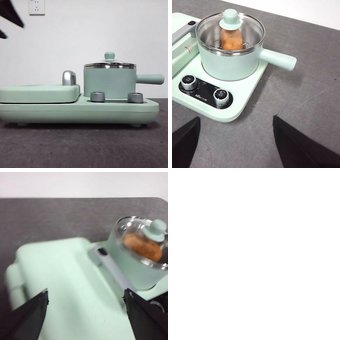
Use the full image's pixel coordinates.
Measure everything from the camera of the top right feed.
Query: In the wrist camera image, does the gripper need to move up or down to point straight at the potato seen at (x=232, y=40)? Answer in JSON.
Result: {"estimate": "up"}
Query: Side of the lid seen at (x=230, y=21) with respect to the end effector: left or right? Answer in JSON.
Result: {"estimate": "left"}
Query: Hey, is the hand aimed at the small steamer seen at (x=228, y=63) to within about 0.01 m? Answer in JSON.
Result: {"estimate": false}
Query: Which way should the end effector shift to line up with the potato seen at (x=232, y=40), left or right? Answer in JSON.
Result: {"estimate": "left"}
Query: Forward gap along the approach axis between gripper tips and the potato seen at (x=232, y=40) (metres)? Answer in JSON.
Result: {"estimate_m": 0.26}
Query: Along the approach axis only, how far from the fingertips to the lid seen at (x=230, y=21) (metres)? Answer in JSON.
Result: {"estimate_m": 0.25}
